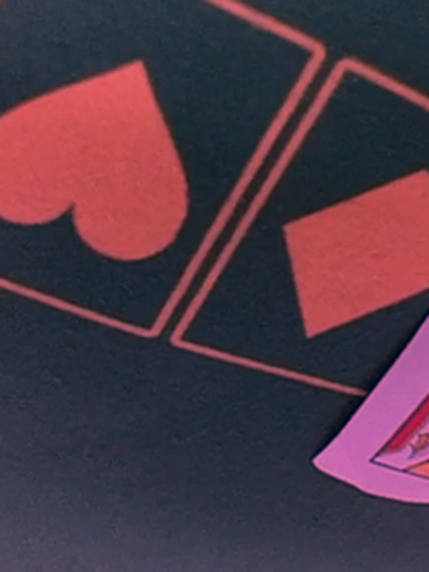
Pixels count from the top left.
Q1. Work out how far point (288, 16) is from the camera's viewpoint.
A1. 8.1 cm

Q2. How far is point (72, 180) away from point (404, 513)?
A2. 11.7 cm

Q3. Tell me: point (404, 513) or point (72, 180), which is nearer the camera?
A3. Point (72, 180)

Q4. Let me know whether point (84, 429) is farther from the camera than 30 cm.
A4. No

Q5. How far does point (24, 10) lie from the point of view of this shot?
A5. 7.8 cm

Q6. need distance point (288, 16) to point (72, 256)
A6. 4.7 cm

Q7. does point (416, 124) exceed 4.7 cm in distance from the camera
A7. Yes

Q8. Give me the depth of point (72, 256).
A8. 10.2 cm

